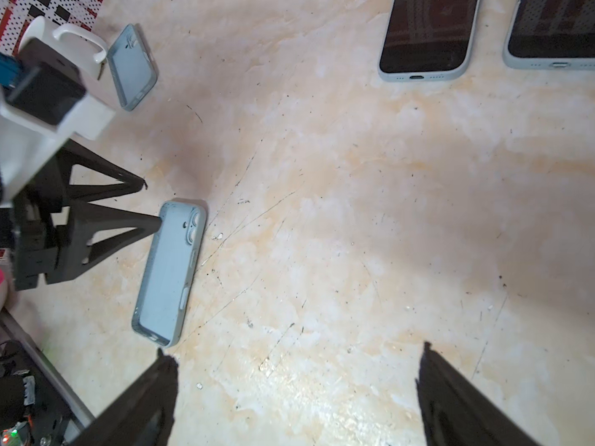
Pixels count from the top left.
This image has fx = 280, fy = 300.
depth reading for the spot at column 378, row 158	0.249 metres
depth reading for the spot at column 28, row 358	0.417 metres
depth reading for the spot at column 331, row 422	0.227 metres
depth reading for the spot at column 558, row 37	0.196 metres
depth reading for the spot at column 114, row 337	0.357 metres
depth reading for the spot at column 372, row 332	0.226 metres
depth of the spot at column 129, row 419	0.070 metres
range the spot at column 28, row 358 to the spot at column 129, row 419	0.512 metres
